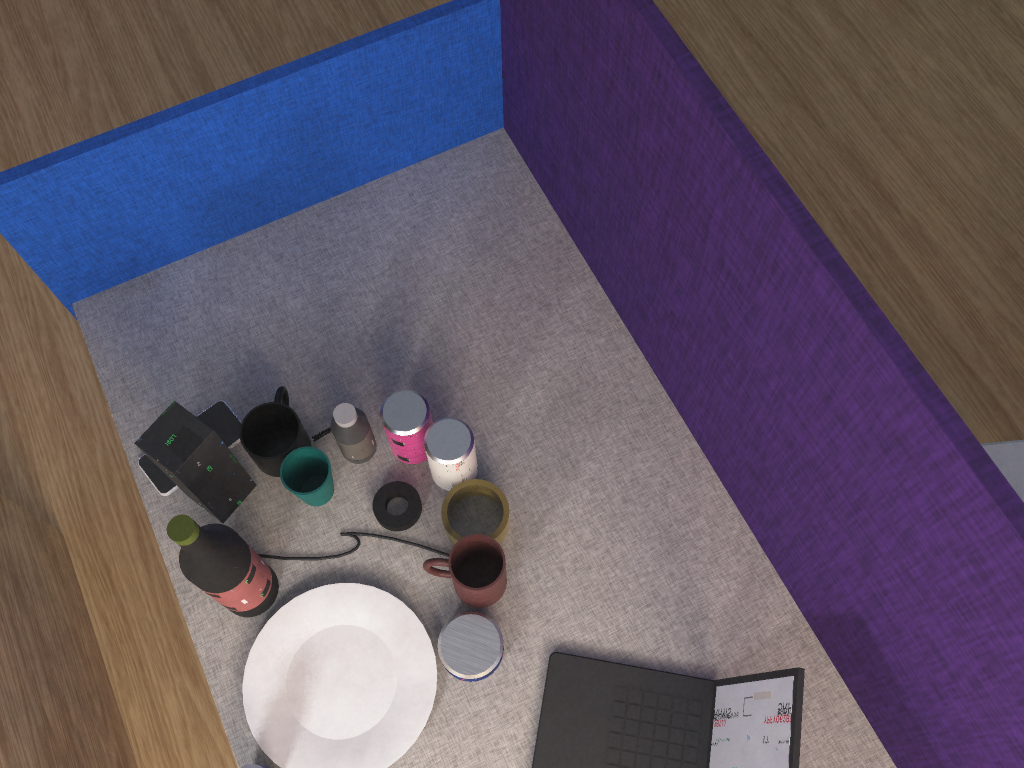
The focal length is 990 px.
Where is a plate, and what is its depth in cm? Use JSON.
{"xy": [340, 679], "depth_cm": 128.9}
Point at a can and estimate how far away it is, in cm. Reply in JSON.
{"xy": [470, 646], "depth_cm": 127.4}
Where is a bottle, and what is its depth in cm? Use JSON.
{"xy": [353, 433], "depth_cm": 132.6}
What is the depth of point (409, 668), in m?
1.289
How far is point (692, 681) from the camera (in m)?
1.276
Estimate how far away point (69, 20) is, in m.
2.811
